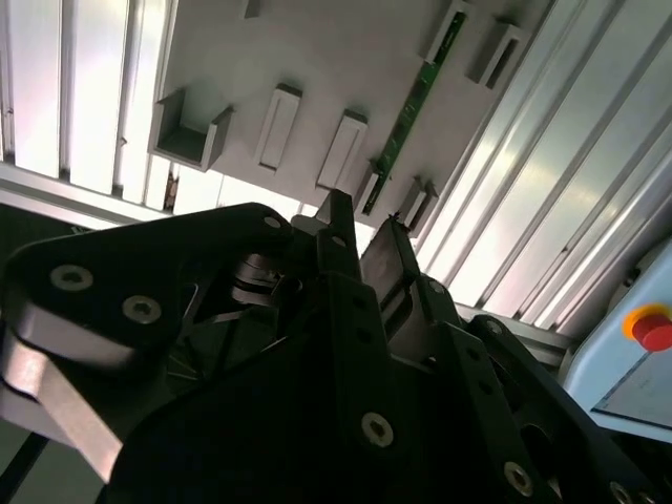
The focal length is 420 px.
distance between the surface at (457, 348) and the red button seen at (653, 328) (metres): 0.31
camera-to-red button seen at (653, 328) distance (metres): 0.31
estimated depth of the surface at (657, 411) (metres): 0.40
